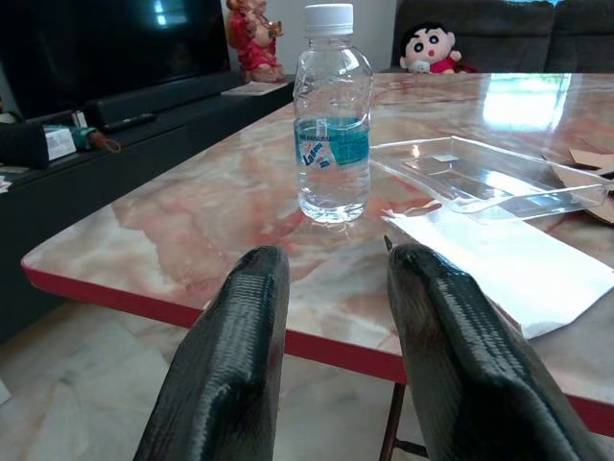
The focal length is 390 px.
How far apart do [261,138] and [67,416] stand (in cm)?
93.8

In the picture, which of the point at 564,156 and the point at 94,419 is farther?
the point at 94,419

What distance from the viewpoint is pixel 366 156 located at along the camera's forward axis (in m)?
0.278

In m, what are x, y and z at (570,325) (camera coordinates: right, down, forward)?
(0.126, 0.047, 0.187)

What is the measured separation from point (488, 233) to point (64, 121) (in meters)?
1.319

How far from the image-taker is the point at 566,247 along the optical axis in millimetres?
236

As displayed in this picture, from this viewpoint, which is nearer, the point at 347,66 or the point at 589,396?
the point at 589,396

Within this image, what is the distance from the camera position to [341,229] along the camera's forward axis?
0.281m

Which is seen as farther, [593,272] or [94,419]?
[94,419]

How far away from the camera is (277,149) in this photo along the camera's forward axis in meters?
0.458

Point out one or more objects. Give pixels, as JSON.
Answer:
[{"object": "water bottle", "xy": [333, 115]}]

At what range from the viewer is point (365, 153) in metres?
0.274

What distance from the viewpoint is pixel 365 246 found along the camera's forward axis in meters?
0.259

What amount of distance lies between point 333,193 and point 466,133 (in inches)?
10.69

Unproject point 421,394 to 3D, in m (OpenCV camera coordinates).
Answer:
(0.022, 0.033, 0.076)

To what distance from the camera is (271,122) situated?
577 mm

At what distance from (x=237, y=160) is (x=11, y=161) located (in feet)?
2.610

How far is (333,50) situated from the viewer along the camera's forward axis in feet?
0.799
